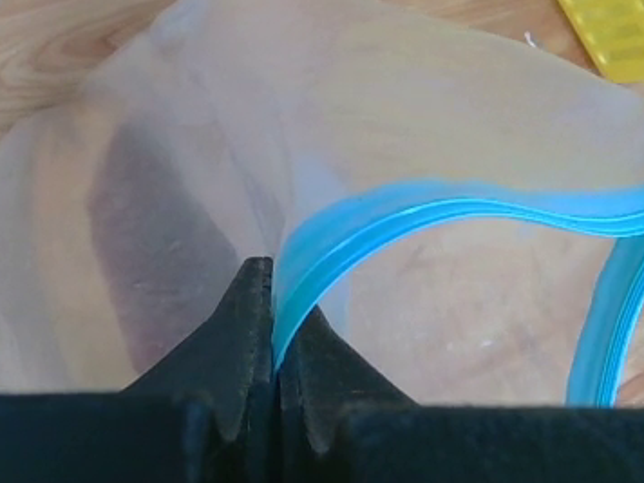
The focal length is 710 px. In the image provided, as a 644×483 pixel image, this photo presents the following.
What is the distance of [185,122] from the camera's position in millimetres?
350

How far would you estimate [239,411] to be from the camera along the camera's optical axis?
74 mm

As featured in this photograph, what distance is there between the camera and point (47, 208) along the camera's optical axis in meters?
0.335

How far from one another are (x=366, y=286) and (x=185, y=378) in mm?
326

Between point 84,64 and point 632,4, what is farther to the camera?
point 632,4

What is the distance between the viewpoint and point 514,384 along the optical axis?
448mm

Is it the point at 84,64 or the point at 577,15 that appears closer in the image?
the point at 84,64

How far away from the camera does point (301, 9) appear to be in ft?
1.244

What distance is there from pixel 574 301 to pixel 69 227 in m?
0.314

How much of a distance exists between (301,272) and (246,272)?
18mm

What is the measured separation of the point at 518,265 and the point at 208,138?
214 millimetres

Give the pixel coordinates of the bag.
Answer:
(230, 94)

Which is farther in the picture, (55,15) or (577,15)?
(577,15)

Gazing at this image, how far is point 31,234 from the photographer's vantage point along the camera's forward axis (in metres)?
0.333

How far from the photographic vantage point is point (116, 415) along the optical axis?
3.4 cm

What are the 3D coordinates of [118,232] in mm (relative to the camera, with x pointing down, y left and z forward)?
(-4, 97, 333)

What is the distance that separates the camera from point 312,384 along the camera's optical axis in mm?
85

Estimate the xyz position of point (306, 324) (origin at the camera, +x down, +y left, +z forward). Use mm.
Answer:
(12, 2, 107)
